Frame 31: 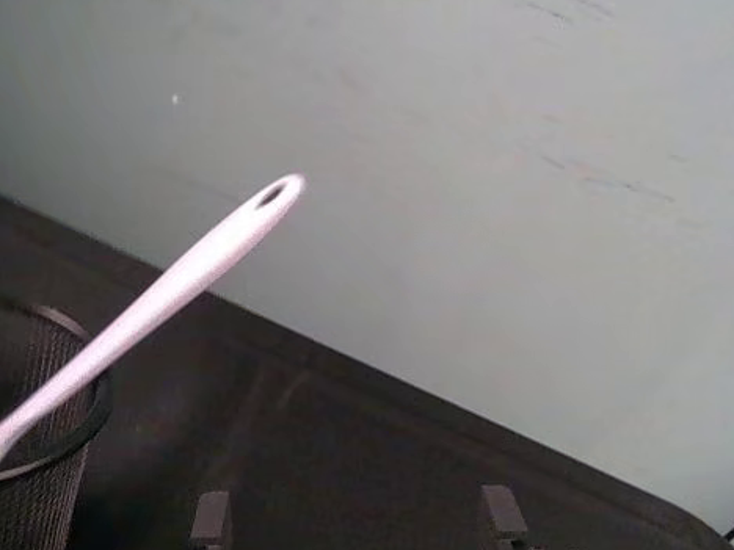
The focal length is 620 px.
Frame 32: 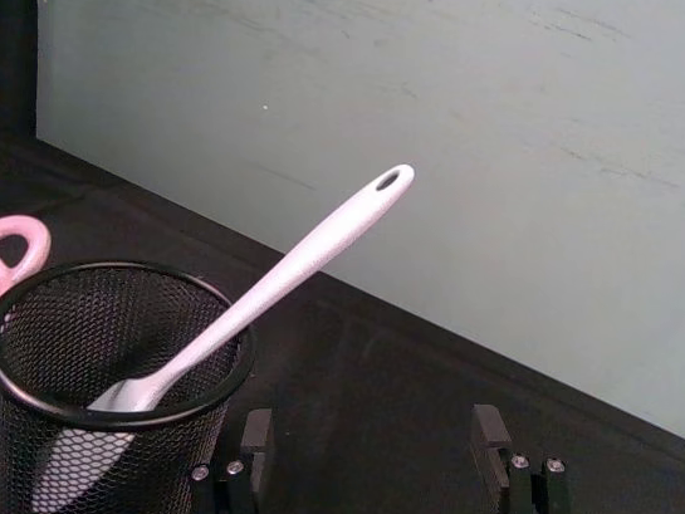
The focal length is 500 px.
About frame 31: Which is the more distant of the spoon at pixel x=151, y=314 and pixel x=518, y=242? pixel x=518, y=242
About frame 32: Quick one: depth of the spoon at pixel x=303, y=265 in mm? 184
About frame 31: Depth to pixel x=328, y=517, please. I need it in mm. 319
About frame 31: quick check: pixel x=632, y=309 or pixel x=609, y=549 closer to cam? pixel x=609, y=549
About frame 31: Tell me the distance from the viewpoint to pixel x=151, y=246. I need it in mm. 803
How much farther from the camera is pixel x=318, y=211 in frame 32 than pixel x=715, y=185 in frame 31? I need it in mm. 116
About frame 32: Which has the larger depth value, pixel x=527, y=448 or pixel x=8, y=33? pixel x=8, y=33
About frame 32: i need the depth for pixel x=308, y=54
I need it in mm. 685
